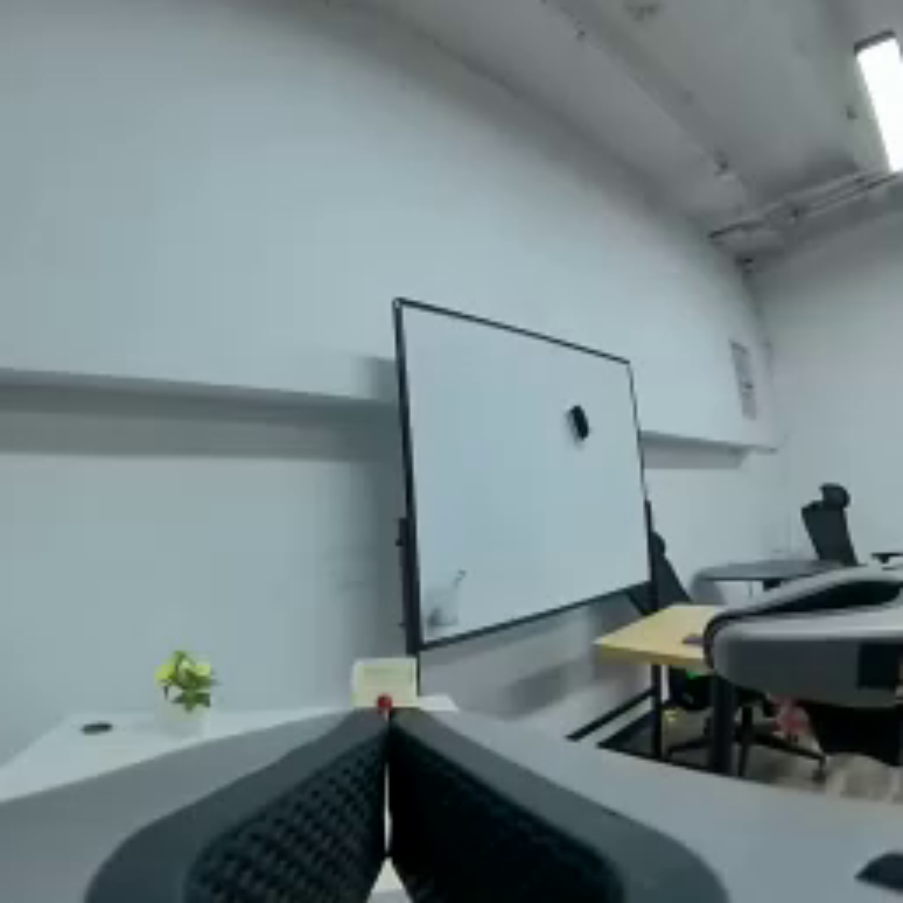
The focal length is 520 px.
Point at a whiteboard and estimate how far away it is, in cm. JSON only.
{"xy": [516, 474], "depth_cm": 153.2}
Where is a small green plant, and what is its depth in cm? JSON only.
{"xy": [187, 684], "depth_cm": 87.7}
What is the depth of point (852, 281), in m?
3.22
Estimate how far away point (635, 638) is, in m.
1.48
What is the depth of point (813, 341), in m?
3.51
